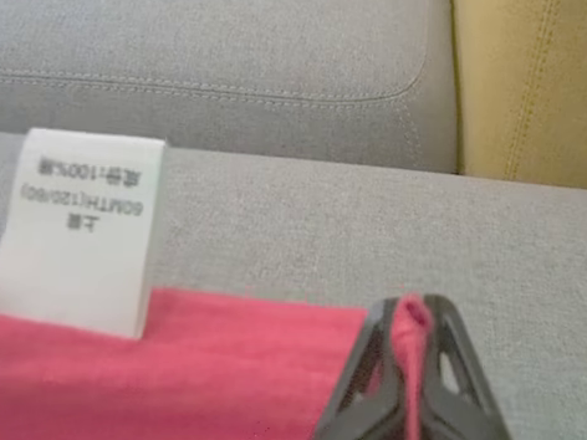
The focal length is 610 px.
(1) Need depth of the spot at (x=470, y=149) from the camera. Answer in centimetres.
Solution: About 48.9 cm.
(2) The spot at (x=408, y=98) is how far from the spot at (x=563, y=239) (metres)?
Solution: About 0.233 m.
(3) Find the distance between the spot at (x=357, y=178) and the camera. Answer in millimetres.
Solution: About 334 mm.
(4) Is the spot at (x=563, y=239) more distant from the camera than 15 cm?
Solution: Yep.
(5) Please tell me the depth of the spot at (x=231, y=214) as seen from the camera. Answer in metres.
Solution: About 0.295 m.
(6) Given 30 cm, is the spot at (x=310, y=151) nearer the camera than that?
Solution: Nope.
